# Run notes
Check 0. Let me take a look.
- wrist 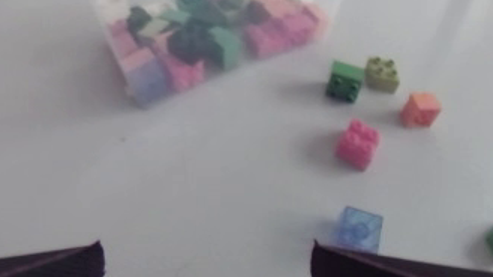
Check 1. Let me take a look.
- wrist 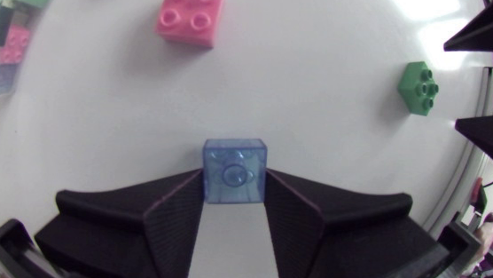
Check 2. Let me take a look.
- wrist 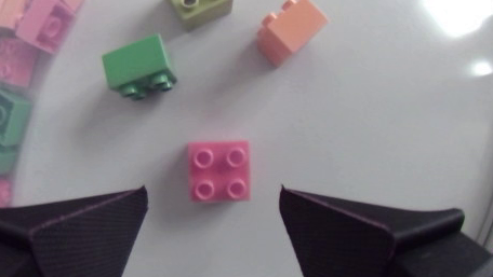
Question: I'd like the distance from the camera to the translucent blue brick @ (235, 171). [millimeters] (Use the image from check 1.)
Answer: 95 millimeters.

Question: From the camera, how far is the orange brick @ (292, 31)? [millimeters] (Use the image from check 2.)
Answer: 112 millimeters.

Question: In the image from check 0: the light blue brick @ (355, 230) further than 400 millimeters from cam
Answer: No.

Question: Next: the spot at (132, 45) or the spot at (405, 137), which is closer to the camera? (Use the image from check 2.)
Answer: The spot at (132, 45).

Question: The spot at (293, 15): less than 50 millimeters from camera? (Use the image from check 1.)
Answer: No.

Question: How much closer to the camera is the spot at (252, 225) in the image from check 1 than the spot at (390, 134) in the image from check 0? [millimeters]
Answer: 175 millimeters.

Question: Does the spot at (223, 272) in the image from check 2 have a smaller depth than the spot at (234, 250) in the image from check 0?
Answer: Yes.

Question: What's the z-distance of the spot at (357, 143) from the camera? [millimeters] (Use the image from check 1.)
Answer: 130 millimeters.

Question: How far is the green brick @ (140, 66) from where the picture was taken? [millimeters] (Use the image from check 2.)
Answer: 103 millimeters.

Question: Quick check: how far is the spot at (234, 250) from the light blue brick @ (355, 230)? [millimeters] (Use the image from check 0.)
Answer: 92 millimeters.

